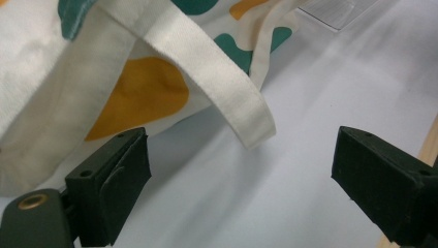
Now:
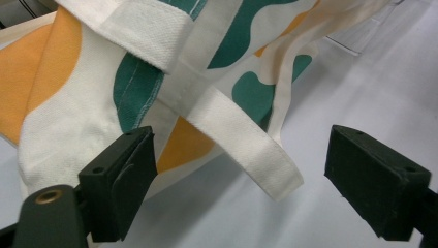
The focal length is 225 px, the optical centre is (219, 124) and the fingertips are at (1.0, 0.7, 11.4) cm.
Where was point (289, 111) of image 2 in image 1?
[267, 78]
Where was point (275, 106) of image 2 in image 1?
[252, 71]
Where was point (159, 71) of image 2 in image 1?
out of view
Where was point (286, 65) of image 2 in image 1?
[265, 32]
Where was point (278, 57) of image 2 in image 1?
[257, 26]
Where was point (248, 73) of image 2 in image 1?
[224, 35]
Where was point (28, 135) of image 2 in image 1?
out of view
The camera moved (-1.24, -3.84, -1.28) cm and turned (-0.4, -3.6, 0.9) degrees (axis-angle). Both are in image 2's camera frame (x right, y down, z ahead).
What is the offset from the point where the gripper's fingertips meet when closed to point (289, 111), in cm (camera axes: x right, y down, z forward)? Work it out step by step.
In image 1: (267, 78)
Lens distortion: small
Without the rotation = (267, 78) rotated by (0.4, 3.6, -0.9) degrees = (281, 75)
Parallax in y = 75 - 111 = -36 px
Pixels from centre = 75 - 124 = -49 px
Depth = (focal length * move down - pixels from centre * move ahead) / parallax = (225 * (-3.84) - (-49) * (-1.28)) / (-36) = (-864 - 62.72) / (-36) = -926.72 / (-36) = 25.7 cm
Right of the camera = (x - centre x) * depth / focal length = (289 - 219) * 25.7 / 225 = 8.0 cm
Down from the camera = (y - centre y) * depth / focal length = (111 - 124) * 25.7 / 225 = -1.5 cm
Offset = (right, down, depth) - fingertips = (8.0, -1.5, 25.7) - (1.0, 0.7, 11.4) = (7.0, -2.2, 14.3) cm
Between the fingers? no
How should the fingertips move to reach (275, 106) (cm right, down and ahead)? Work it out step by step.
In image 1: (252, 71)
Lens distortion: small
Without the rotation = (252, 71) rotated by (0.4, 3.6, -0.9) degrees = (266, 68)
Parallax in y = 68 - 106 = -38 px
Pixels from centre = 68 - 124 = -56 px
Depth = (focal length * move down - pixels from centre * move ahead) / parallax = (225 * (-3.84) - (-56) * (-1.28)) / (-38) = (-864 - 71.68) / (-38) = -935.68 / (-38) = 24.6 cm
Right of the camera = (x - centre x) * depth / focal length = (275 - 219) * 24.6 / 225 = 6.1 cm
Down from the camera = (y - centre y) * depth / focal length = (106 - 124) * 24.6 / 225 = -2.0 cm
Offset = (right, down, depth) - fingertips = (6.1, -2.0, 24.6) - (1.0, 0.7, 11.4) = (5.1, -2.7, 13.2) cm
Between the fingers? no
